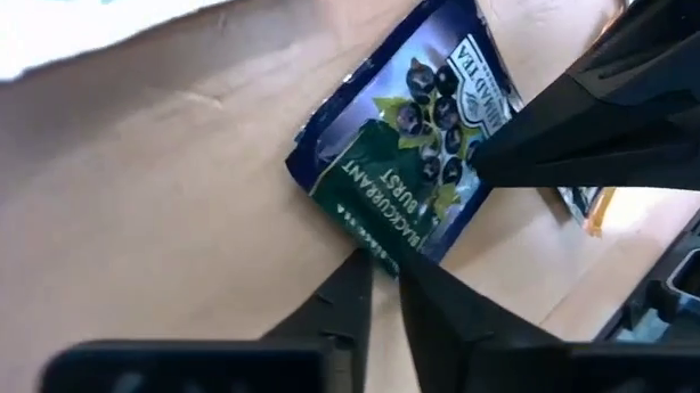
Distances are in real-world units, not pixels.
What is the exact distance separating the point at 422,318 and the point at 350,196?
35mm

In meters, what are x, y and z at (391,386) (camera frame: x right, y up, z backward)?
(0.014, -0.063, -0.121)

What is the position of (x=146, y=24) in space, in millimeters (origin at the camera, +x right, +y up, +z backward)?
(-37, 31, -67)

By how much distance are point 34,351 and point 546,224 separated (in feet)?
0.529

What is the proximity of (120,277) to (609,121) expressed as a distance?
120 millimetres

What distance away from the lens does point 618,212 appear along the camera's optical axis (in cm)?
17.9

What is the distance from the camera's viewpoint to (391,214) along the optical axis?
4.09 inches

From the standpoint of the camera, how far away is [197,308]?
83 millimetres

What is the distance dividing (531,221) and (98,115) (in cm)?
14.1

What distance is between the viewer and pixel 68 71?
64mm

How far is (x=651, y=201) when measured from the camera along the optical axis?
0.649 ft

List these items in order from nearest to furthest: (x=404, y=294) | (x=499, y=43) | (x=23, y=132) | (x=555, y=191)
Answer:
1. (x=23, y=132)
2. (x=404, y=294)
3. (x=499, y=43)
4. (x=555, y=191)

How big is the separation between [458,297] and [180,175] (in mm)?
61

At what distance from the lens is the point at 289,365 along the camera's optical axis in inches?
1.34

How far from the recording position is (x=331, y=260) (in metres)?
0.099

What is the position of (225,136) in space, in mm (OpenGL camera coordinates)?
(-26, 13, -79)

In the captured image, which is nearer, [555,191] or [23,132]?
[23,132]

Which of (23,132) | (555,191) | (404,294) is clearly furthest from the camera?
(555,191)

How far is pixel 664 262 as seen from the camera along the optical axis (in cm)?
22.5

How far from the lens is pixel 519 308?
0.495ft

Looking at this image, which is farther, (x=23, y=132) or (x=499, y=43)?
(x=499, y=43)

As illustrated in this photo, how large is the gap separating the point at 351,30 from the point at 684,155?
0.090 metres

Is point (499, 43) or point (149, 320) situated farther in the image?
point (499, 43)
